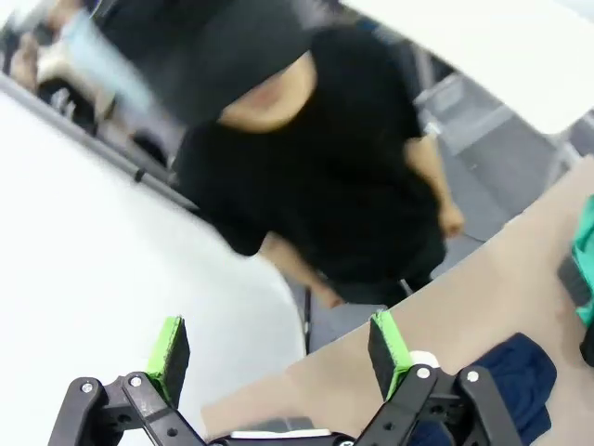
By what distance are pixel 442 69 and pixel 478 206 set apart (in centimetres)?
96.2

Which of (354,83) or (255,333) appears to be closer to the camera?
(354,83)

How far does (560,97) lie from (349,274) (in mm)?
772

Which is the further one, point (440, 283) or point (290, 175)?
point (440, 283)

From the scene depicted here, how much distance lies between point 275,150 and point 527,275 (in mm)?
558

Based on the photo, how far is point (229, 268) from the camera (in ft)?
5.186

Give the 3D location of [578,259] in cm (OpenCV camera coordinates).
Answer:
(48.3, 5.9, 42.8)

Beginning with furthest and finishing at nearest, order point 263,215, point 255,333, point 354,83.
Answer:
point 255,333, point 263,215, point 354,83

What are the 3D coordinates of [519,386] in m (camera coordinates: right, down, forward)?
(0.408, 0.295, 0.469)

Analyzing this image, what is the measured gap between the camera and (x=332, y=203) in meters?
0.575

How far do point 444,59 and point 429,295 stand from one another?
74.9 cm

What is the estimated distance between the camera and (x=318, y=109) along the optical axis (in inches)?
18.64

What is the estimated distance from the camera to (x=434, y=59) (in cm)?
184.8

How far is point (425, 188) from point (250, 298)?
1075 mm

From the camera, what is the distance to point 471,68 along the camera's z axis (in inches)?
33.22

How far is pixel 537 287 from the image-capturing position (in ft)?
1.822

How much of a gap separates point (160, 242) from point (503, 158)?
177.7 cm

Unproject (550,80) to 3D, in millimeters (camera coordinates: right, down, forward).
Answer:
(735, -418, 706)

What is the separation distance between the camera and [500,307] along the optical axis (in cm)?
57.9

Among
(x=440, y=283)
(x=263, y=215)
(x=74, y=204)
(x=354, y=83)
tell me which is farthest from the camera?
(x=74, y=204)

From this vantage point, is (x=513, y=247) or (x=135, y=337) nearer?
(x=513, y=247)

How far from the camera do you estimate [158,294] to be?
1.141 m

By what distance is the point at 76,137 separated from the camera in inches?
51.21
